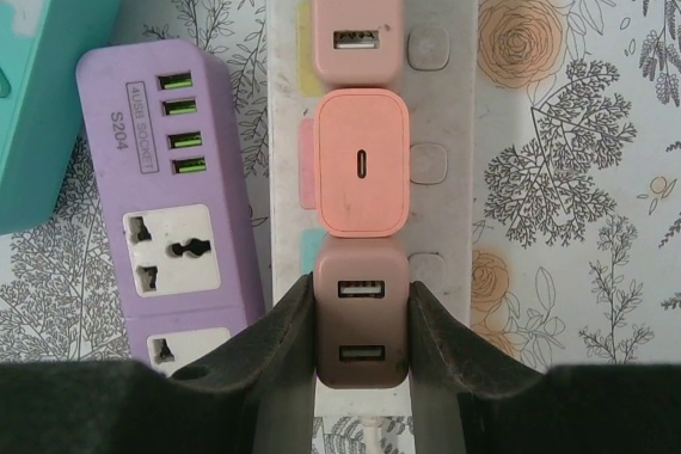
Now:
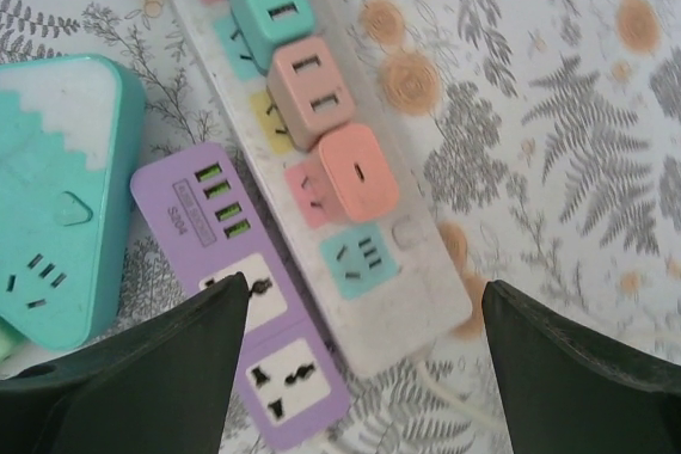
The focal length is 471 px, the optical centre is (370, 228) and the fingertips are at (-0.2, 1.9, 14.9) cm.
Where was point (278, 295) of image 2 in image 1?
[214, 266]
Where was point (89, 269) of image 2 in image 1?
out of view
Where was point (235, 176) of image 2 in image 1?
[207, 97]
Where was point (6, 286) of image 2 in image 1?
out of view
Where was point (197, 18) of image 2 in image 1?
out of view
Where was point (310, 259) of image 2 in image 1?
[282, 245]
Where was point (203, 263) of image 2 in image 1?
[135, 193]
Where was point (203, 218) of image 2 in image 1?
[151, 138]
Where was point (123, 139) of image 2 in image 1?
[72, 4]
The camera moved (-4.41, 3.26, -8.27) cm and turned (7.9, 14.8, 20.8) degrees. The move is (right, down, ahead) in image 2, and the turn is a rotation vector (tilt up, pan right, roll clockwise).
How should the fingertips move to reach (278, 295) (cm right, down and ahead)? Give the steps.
Same point in image 1: (214, 266)
Lens distortion: small
Corrected for the turn = (214, 266) rotated by (-7.9, -14.8, -20.8) degrees = (100, 427)
Shift in x = 100 - 278 = -178 px
Pixels from centre = 100 - 370 = -270 px
Depth = (focal length * move right - pixels from centre * move ahead) / shift = (471 * (-4.41) - (-270) * (-8.27)) / (-178) = (-2077.11 - 2232.9) / (-178) = -4310.01 / (-178) = 24.2 cm
Right of the camera = (x - centre x) * depth / focal length = (278 - 370) * 24.2 / 471 = -4.7 cm
Down from the camera = (y - centre y) * depth / focal length = (295 - 228) * 24.2 / 471 = 3.4 cm
Offset = (right, down, depth) - fingertips = (-4.7, 3.4, 24.2) - (-0.2, 1.9, 14.9) = (-4.5, 1.5, 9.3) cm
Between the fingers? no
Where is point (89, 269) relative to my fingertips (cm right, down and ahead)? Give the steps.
Same point in image 1: out of view, so can't triangulate
Depth ~ 21.0 cm
Right of the camera ~ -12.7 cm
Down from the camera ~ 1.8 cm
Offset = (right, down, depth) - fingertips = (-12.7, 1.8, 21.0) - (-0.2, 1.9, 14.9) = (-12.5, -0.1, 6.1) cm
Between the fingers? no
